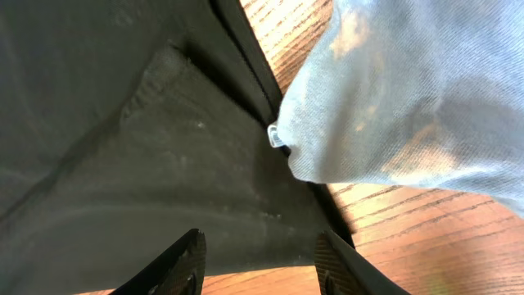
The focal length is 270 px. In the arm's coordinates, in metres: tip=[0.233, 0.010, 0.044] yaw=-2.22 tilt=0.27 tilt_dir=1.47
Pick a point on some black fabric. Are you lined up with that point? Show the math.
Black fabric: at (141, 161)
Spot straight below the gripper: (283, 160)
Offset right in the picture: about -0.087 m
Offset up in the picture: about -0.013 m
Picture right, in the arm's axes = (cos(yaw), sin(yaw)) = (cos(-2.22), sin(-2.22)) = (-0.605, -0.797)
Picture up, in the arm's axes = (-sin(yaw), cos(yaw)) = (0.797, -0.605)
Move = offset right * picture right + offset up * picture up = -0.087 * (-0.605, -0.797) + (-0.013) * (0.797, -0.605) = (0.042, 0.077) m
New position = tip + move = (0.233, 0.010) + (0.042, 0.077) = (0.275, 0.087) m
Length of the move = sqrt(0.042^2 + 0.077^2) = 0.088 m
Lined up (within 0.02 m)? 0.088 >= 0.02, so no
